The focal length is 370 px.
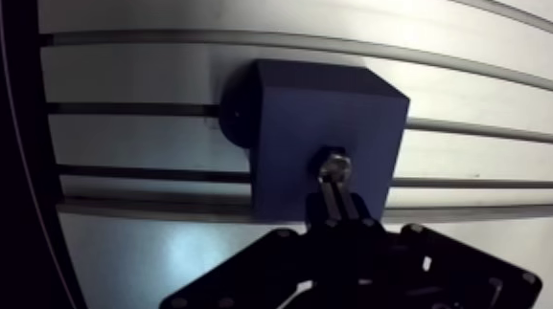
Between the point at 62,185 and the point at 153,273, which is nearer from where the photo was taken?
the point at 62,185

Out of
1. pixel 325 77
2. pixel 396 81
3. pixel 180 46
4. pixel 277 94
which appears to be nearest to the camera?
pixel 277 94

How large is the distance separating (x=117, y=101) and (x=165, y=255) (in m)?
0.127

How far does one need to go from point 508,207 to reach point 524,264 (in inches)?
3.69

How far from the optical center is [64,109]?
23.4 cm

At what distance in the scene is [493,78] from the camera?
0.815 ft

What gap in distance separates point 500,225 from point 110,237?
34.9 centimetres

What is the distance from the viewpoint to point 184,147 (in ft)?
0.824

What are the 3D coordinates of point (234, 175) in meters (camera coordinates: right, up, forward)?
(-0.031, -0.016, 0.270)

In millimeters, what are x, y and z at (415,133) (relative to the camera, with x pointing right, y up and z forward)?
(105, 16, 263)

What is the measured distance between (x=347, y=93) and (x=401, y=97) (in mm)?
29

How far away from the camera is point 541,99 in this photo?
26.0 cm

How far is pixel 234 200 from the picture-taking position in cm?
27.4

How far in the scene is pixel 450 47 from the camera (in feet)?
0.771

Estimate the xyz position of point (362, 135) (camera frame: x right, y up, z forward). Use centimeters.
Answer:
(4.3, 1.0, 18.2)

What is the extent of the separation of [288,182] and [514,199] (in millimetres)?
258

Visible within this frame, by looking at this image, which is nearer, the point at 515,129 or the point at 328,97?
the point at 328,97

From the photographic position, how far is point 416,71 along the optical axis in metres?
0.242

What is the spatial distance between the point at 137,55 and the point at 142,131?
2.10 inches

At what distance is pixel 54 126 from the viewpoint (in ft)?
0.764

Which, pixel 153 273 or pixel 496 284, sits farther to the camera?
pixel 153 273

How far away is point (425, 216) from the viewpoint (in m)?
0.292

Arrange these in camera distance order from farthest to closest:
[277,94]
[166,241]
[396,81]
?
[166,241] → [396,81] → [277,94]
